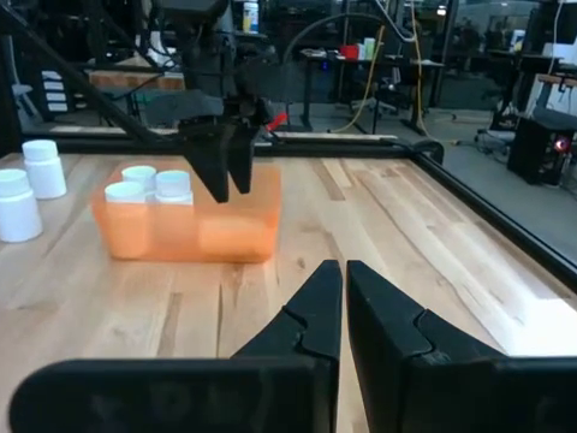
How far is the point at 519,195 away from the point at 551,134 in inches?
22.14

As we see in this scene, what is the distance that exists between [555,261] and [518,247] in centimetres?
5.5

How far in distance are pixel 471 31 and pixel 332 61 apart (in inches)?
70.18

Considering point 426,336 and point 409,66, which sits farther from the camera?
point 409,66

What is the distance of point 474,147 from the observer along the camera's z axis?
3.849m

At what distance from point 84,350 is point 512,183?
11.009 feet

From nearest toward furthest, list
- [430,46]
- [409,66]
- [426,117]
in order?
1. [409,66]
2. [430,46]
3. [426,117]

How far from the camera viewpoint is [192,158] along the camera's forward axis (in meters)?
0.364

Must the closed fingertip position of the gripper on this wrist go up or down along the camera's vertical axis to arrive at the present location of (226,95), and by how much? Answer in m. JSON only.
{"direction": "up", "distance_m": 0.131}

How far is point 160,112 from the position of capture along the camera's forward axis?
319 millimetres

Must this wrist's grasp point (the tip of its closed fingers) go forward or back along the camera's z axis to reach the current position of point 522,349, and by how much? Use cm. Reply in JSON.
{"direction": "forward", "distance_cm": 20.3}

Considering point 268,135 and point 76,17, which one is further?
point 76,17

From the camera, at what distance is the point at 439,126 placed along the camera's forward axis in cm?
450.5

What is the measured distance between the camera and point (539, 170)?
116.44 inches

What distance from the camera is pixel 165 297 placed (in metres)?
0.359

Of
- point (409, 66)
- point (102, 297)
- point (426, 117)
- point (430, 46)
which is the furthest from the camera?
point (426, 117)

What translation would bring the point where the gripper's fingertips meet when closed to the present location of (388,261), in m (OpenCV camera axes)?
(0.094, 0.032, 0.318)

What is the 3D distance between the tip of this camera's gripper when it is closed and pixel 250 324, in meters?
0.240

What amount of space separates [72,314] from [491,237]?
0.466m

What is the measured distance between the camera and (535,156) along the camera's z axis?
298.9 cm

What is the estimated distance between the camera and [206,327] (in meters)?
0.328

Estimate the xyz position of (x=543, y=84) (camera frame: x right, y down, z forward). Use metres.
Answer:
(2.281, -1.175, 3.319)

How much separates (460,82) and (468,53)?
35.2cm

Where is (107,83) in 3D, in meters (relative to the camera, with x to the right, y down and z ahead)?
(-0.724, -0.535, 1.607)

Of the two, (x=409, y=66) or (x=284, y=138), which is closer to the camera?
(x=284, y=138)

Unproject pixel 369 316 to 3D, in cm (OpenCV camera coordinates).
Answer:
(1.7, 2.0, 7.8)

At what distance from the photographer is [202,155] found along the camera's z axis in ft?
1.195
